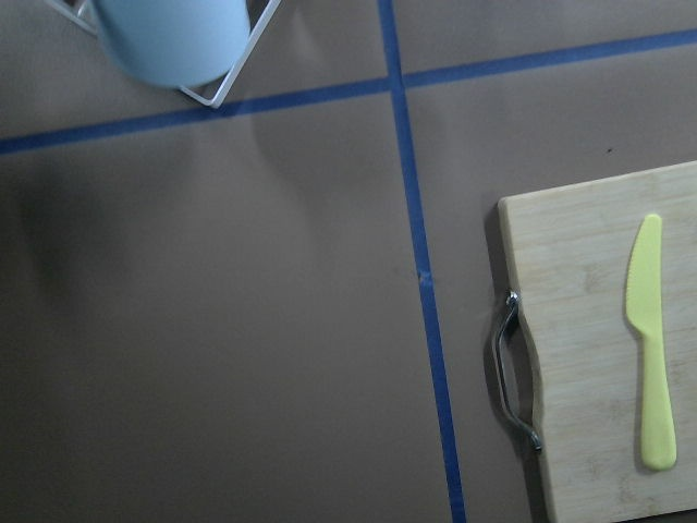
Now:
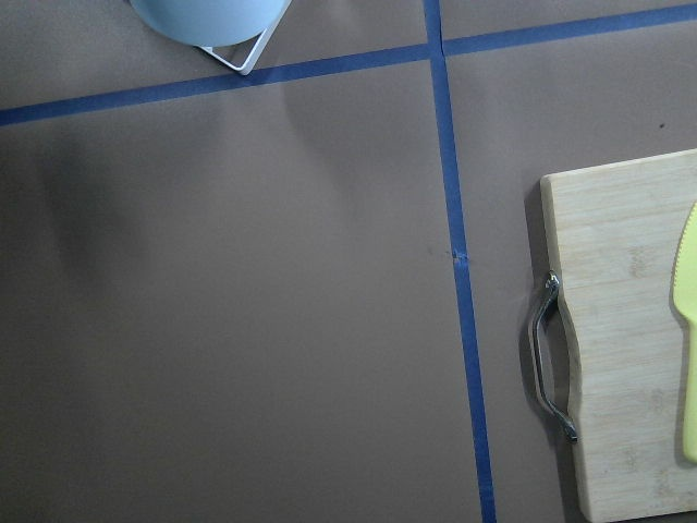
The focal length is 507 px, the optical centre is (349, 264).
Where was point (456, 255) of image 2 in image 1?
[421, 274]
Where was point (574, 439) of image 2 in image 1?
[538, 449]
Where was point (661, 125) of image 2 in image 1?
[608, 150]
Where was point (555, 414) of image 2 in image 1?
[520, 425]
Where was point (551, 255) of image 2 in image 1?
[510, 273]
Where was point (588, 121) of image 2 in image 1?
[540, 147]
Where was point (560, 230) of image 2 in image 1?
[517, 249]
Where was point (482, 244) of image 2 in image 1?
[446, 264]
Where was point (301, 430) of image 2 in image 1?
[275, 449]
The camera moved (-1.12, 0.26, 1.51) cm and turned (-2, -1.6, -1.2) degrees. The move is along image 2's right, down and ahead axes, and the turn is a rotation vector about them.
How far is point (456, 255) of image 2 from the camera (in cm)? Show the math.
In image 1: (421, 274)
Lens distortion: small
With the camera's turn undone = (421, 274) rotated by (2, 1.6, 1.2) degrees = (435, 258)
Parallax in x = 435 - 456 = -21 px
Pixels from centre = 435 - 349 = 86 px
Depth = (focal length × move right - pixels from centre × move ahead) / parallax = (507 × (-1.12) - 86 × 1.51) / (-21) = (-567.84 - 129.86) / (-21) = -697.7 / (-21) = 33.2 cm
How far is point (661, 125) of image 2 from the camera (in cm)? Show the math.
In image 1: (608, 150)
Lens distortion: small
With the camera's turn undone = (608, 150) rotated by (2, 1.6, 1.2) degrees = (631, 135)
Parallax in x = 631 - 661 = -30 px
Pixels from centre = 631 - 349 = 282 px
Depth = (focal length × move right - pixels from centre × move ahead) / parallax = (507 × (-1.12) - 282 × 1.51) / (-30) = (-567.84 - 425.82) / (-30) = -993.66 / (-30) = 33.1 cm
